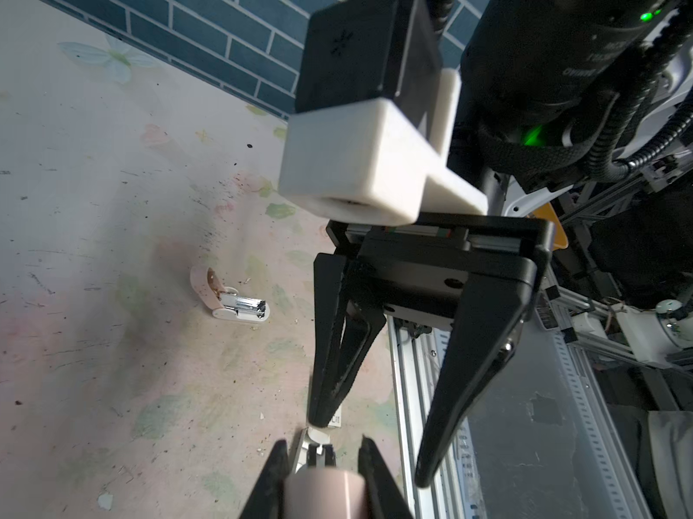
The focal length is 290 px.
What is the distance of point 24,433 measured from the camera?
19.4 centimetres

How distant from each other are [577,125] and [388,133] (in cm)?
11.0

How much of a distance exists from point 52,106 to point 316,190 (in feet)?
1.49

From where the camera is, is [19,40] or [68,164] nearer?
[68,164]

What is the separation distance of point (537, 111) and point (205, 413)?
0.32 meters

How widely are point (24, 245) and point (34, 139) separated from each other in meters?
0.13

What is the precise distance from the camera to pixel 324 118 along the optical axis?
0.07 m

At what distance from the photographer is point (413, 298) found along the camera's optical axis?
143 mm

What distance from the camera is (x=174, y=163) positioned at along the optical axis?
1.236ft

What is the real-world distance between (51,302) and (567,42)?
383 millimetres

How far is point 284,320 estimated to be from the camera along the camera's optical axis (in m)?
0.36

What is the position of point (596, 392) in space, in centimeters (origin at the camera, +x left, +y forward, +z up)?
(-54.8, 67.1, -27.7)

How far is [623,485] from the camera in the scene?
1.850 ft

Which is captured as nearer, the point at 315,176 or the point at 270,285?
the point at 315,176

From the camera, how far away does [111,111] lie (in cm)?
36.4

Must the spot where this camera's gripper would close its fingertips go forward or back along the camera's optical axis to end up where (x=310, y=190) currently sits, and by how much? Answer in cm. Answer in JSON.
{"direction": "back", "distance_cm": 2.1}

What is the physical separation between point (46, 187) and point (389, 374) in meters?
0.45

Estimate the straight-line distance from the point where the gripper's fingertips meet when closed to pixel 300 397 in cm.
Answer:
25.2

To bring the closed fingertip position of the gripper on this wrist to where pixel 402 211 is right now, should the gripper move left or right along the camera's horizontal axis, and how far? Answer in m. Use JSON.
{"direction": "right", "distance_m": 0.022}

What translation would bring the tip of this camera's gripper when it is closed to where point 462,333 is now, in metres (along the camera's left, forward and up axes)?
(-0.051, 0.021, 0.032)

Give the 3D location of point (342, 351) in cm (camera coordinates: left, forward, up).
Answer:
(0.3, 13.7, -4.2)

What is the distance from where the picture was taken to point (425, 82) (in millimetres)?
79

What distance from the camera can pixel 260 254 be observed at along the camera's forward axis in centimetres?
38.2

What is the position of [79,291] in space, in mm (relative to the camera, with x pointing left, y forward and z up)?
(257, 256, -28)

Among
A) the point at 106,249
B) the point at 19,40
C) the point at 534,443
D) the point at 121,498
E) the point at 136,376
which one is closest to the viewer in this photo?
the point at 121,498

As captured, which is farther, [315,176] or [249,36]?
[249,36]

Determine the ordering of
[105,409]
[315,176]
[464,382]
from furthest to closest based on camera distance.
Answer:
1. [105,409]
2. [464,382]
3. [315,176]
